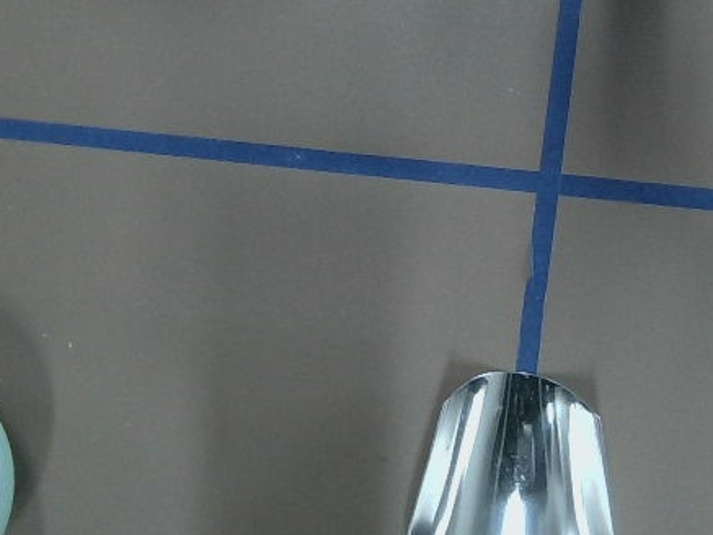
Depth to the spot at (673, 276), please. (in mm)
~336 millimeters
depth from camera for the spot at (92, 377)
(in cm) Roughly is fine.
~38 centimeters
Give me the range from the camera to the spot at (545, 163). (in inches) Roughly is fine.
~14 inches
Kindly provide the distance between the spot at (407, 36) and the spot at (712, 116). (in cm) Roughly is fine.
~15 centimeters
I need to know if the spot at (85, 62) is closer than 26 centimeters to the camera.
no
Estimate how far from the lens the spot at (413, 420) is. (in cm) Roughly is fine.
~35 centimeters
